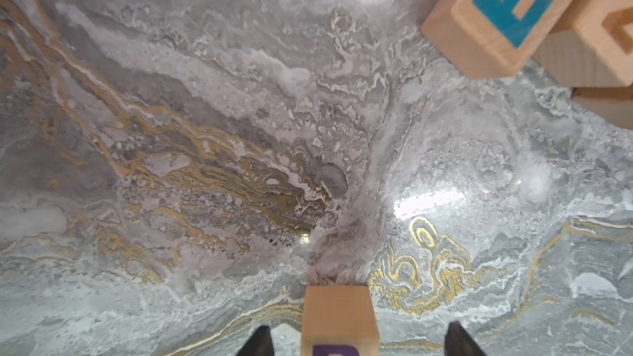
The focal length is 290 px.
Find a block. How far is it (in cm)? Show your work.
Pixel: (342, 340)
Edges: (301, 342), (379, 345)
Apparent size = √((379 - 301)² + (345 - 342)²) = 78 px
Actual size ≈ 2.9 cm
Distance = focal length · actual size / apparent size = 290 · 2.9 / 78 = 10.8 cm
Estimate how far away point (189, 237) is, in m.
0.123
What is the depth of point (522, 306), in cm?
15.2
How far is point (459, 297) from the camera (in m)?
0.146
